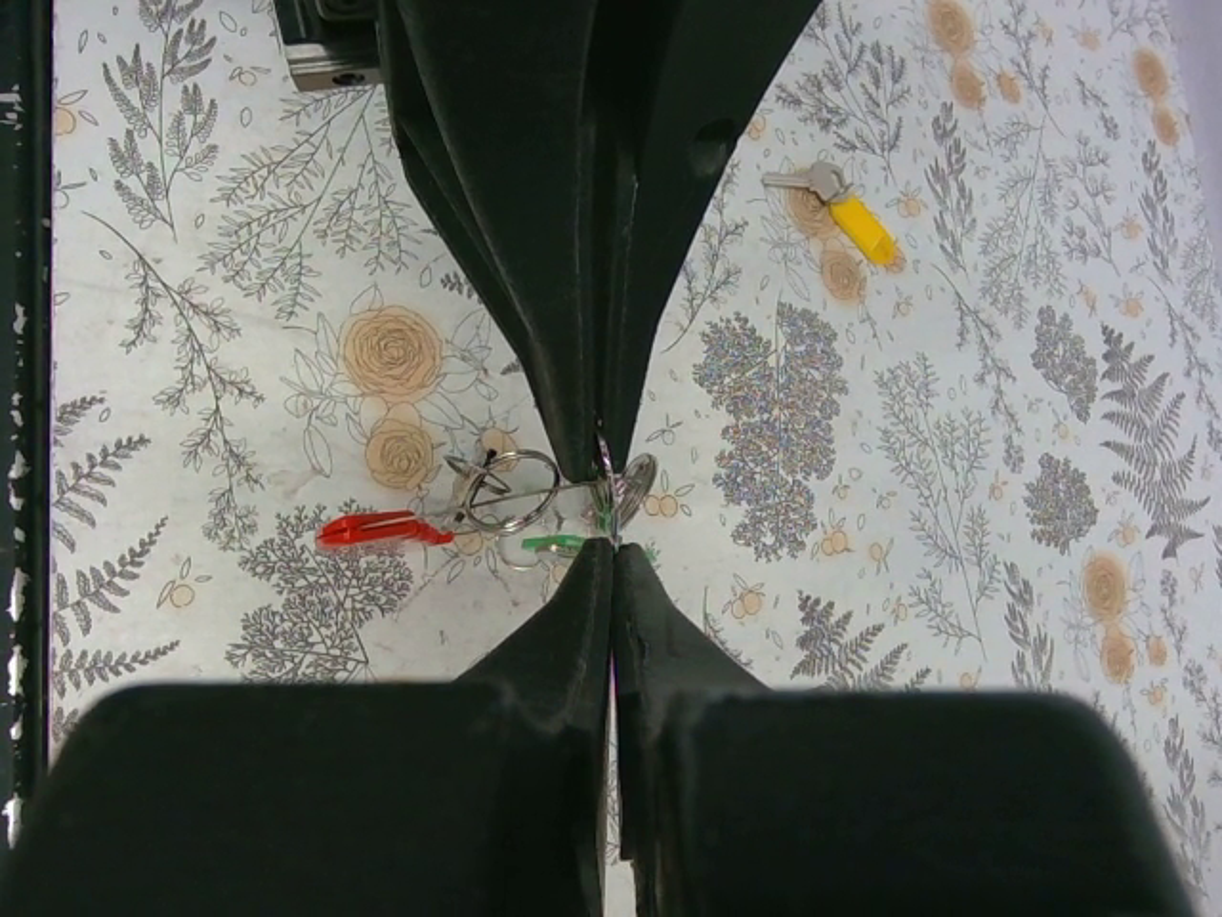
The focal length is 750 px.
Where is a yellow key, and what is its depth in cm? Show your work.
Location: (860, 224)
Edge pixels: (838, 200), (891, 260)
Apparent span = √((891 - 838)² + (260 - 200)²) = 80 px
Actual span ≈ 4.5 cm
Depth = focal length × actual span / apparent span = 750 × 4.5 / 80 = 42.2 cm
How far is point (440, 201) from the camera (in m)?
0.153
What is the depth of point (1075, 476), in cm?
44.6
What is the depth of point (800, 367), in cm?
37.6
